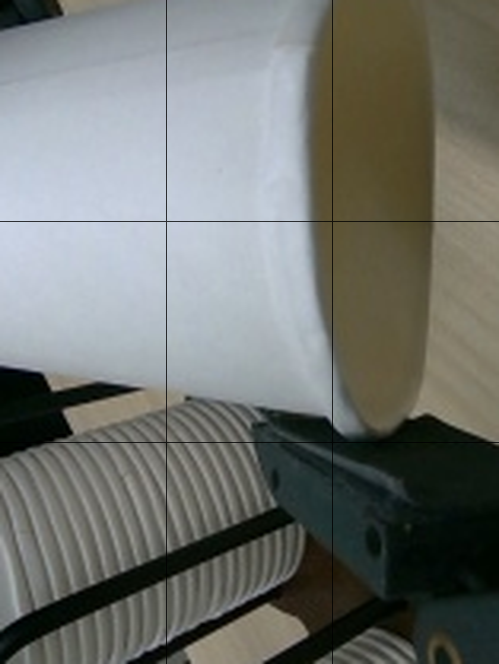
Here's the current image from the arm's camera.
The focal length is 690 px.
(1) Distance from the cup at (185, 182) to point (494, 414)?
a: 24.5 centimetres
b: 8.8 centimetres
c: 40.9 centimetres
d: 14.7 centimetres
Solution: d
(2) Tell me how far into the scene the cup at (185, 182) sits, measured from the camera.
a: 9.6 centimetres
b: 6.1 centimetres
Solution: b
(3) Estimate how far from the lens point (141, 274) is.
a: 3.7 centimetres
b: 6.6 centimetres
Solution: b
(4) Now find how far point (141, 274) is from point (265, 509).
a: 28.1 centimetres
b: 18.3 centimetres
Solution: b
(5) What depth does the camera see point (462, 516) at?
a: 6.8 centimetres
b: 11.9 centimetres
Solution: a
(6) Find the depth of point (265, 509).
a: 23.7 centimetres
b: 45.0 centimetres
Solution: a
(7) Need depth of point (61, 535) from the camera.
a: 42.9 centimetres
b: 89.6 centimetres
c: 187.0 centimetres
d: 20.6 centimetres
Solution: d
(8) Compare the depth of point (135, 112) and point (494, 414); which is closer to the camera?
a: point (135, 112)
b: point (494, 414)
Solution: a
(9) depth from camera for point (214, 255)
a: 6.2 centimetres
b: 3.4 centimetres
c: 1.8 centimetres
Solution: a
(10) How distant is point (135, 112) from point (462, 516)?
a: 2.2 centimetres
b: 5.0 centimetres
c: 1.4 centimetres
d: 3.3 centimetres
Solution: b
